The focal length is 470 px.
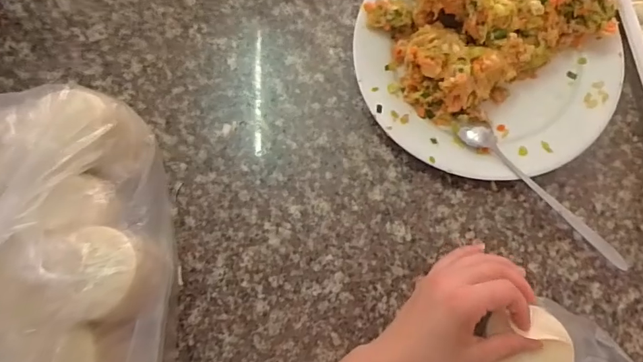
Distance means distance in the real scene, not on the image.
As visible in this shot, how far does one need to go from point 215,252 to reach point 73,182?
12.6 centimetres

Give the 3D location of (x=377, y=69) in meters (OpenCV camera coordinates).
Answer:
(0.054, -0.105, 0.429)

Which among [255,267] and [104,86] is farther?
[104,86]

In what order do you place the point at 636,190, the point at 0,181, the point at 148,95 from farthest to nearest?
the point at 148,95, the point at 636,190, the point at 0,181

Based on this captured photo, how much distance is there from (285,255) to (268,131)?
0.117 metres

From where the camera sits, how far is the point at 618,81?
1.297ft

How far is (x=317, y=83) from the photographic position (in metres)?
0.455

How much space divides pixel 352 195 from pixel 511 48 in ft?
0.629

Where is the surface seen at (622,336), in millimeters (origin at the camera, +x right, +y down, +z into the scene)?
(255, 132, 377)

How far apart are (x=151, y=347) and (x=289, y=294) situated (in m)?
0.112

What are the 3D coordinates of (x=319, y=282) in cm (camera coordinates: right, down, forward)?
(0.1, 8.8, 41.8)

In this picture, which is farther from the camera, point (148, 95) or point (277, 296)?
point (148, 95)

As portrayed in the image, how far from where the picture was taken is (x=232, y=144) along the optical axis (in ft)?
1.483

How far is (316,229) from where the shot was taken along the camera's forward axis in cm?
42.7

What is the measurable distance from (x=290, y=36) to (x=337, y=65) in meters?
0.057

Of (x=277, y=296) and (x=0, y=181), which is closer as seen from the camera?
(x=0, y=181)

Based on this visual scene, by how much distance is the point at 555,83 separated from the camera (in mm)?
416

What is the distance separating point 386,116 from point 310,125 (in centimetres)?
7.6

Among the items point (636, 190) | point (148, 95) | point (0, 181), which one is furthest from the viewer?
point (148, 95)

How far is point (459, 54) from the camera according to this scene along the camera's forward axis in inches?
15.27

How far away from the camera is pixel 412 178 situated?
42.5 cm

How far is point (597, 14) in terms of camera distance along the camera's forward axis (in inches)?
14.91

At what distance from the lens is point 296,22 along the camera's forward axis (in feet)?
1.537
